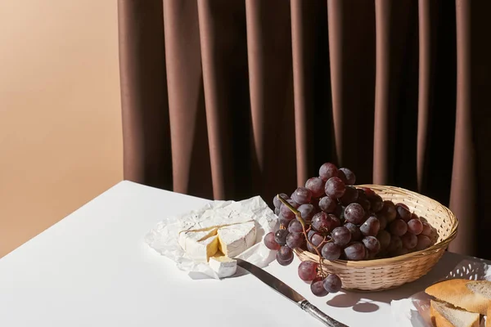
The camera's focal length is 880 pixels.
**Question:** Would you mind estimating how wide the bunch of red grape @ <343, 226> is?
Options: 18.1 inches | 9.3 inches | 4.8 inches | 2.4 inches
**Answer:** 9.3 inches

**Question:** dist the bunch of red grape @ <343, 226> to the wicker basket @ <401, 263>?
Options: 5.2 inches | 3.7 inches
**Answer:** 3.7 inches

